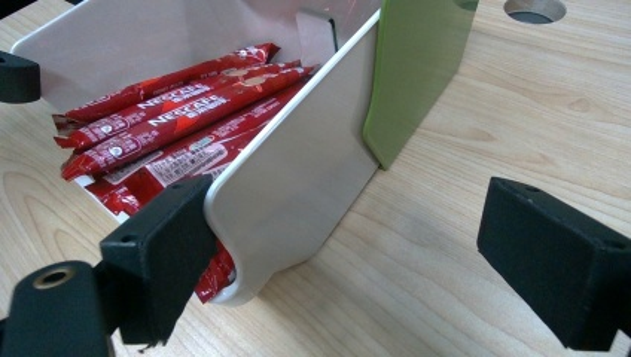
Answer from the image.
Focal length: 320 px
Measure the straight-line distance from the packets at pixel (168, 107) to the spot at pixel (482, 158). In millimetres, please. Roughly 190 millimetres.
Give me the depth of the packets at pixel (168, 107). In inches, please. Roughly 6.2 inches.
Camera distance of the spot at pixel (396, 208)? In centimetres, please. Roughly 19.8 centimetres.
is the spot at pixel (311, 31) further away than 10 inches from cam No.
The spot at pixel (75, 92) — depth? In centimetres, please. Roughly 16.1 centimetres.
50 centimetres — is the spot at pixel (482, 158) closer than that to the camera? Yes.
